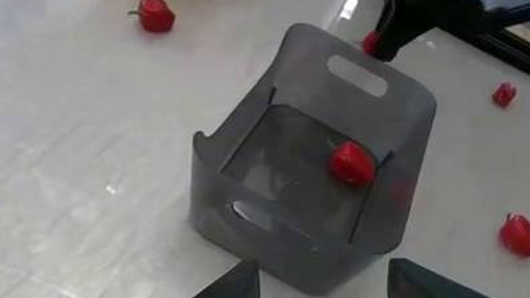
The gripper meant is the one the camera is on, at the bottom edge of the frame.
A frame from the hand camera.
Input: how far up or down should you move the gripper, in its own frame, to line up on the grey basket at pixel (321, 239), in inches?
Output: Down: 1.7 in.
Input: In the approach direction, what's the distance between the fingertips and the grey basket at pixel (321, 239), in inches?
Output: 5.1 in.
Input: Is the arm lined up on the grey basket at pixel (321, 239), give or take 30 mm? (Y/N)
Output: N.
